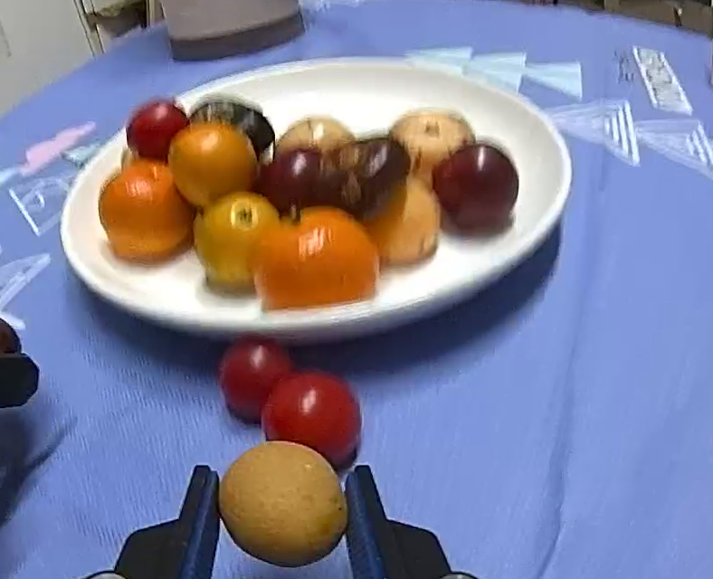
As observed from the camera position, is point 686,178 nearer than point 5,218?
Yes

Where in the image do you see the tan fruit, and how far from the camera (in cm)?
(284, 505), 10.5 cm

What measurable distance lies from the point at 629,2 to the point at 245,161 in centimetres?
134.6

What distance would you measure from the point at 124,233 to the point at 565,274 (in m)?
0.200

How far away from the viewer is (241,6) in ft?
1.715

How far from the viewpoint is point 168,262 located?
25.4 cm

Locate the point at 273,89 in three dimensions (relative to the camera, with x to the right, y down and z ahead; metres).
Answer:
(-0.053, -0.139, 0.364)

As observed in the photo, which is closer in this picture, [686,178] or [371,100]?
[686,178]

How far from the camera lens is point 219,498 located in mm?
112

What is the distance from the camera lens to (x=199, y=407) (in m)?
0.196

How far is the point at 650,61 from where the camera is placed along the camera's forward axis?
18.64 inches

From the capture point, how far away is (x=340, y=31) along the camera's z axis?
0.568 meters

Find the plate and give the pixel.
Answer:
(542, 186)

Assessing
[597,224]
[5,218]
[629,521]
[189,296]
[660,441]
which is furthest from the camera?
[5,218]

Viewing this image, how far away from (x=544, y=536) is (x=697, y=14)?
1.436 metres

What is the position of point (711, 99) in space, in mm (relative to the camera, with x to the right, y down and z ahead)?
(322, -175, 404)

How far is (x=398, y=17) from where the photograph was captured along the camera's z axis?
23.10 inches

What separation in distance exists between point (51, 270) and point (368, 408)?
199 millimetres

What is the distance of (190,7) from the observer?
52.3 centimetres
